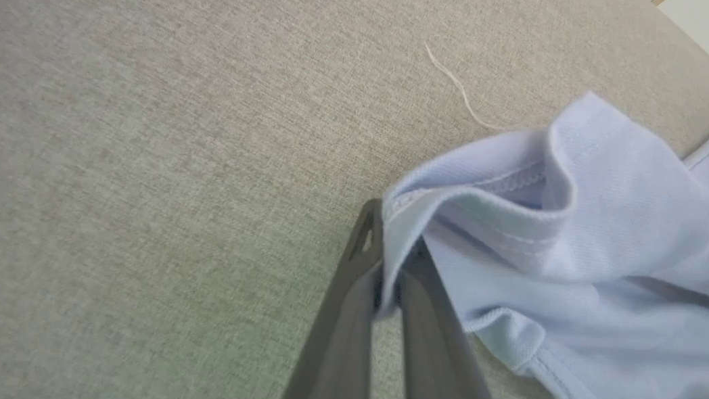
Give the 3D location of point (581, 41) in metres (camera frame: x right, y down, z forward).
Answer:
(0.149, -0.104, 0.200)

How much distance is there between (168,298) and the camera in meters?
0.112

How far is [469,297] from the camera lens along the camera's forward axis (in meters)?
0.126

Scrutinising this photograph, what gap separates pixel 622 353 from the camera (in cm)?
14.7

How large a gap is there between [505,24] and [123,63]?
190 millimetres

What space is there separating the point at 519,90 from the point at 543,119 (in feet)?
0.066

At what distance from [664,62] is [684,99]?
3.4 cm

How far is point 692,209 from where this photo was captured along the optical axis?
0.383 feet

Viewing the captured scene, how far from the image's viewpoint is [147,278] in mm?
112

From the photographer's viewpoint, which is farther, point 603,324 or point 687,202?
point 603,324

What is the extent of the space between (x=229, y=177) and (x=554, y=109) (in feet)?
0.556

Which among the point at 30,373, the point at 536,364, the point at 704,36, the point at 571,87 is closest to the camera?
the point at 30,373

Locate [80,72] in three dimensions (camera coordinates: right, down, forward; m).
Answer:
(-0.097, -0.045, 0.116)

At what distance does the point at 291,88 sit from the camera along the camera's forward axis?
136 millimetres

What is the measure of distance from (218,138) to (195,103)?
0.016m

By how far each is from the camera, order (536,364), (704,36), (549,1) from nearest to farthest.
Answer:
1. (536,364)
2. (549,1)
3. (704,36)

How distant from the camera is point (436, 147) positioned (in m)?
0.148

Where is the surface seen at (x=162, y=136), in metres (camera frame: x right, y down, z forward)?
(-0.069, -0.023, 0.120)

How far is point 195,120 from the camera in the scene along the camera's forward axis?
12.3 cm

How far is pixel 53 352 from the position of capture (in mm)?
103

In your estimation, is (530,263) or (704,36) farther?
(704,36)

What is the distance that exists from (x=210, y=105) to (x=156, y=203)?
4.1 centimetres

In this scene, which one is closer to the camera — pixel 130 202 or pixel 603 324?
pixel 130 202
